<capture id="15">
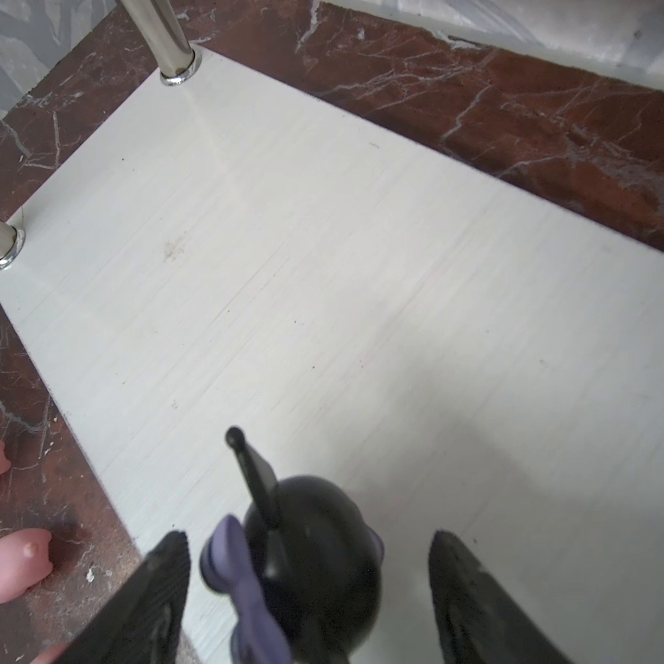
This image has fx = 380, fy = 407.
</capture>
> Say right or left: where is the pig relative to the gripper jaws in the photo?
left
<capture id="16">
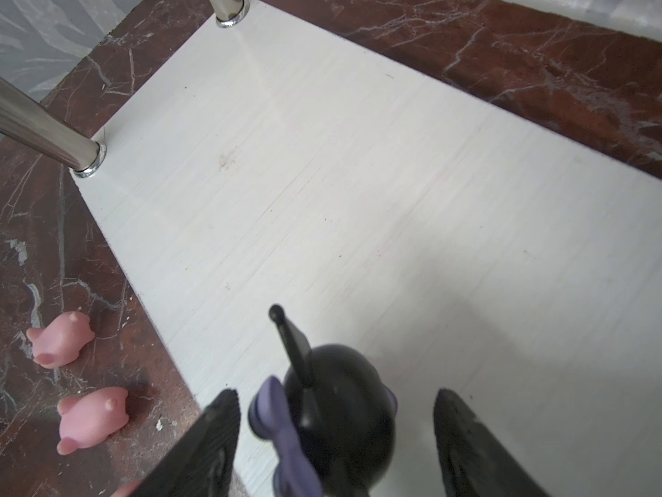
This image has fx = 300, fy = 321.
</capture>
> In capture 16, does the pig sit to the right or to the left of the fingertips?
left
